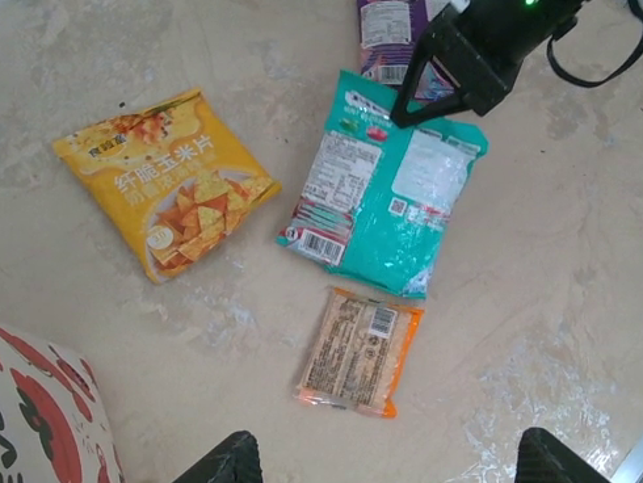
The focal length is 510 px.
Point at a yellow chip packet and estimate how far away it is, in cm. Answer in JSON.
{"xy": [164, 183], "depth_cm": 43.0}
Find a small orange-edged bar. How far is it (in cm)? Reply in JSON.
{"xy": [357, 349], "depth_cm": 40.4}
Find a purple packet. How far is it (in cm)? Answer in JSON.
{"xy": [387, 17], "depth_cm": 51.0}
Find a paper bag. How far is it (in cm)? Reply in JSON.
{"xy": [25, 478], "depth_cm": 19.5}
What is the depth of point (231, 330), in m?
0.41
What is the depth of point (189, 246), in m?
0.42
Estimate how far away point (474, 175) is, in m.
0.49
